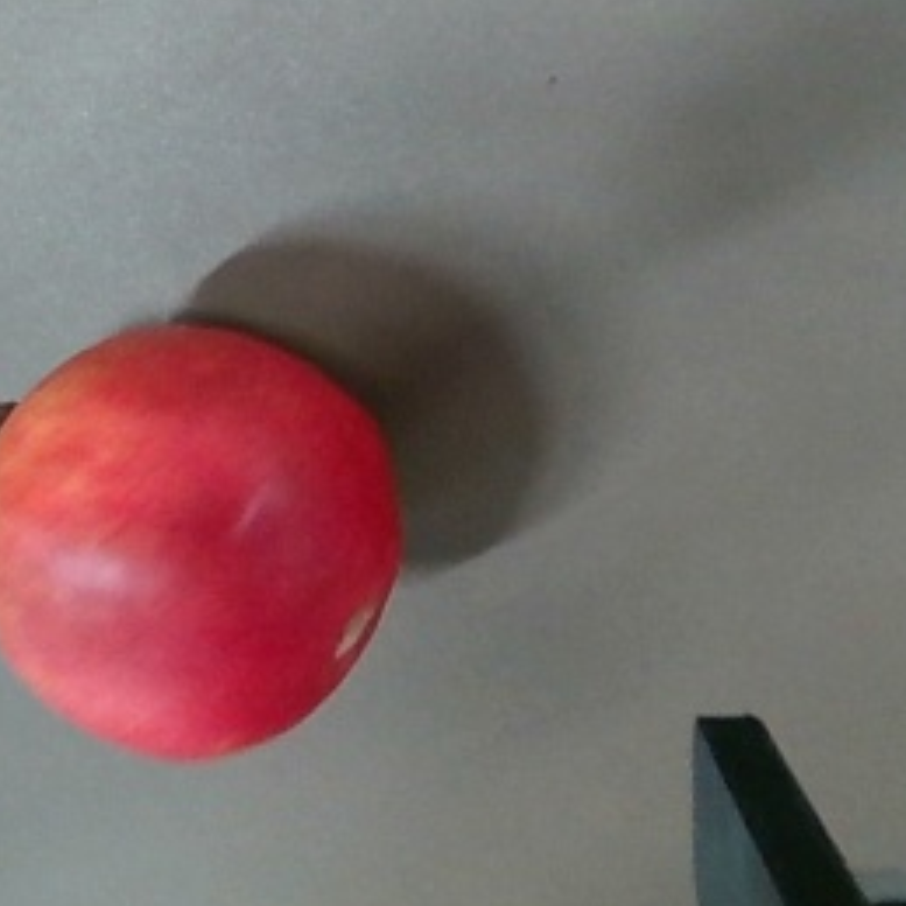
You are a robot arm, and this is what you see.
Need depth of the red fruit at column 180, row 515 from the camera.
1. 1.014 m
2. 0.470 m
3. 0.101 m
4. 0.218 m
4. 0.218 m
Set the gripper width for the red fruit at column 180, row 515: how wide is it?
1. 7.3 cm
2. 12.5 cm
1. 7.3 cm
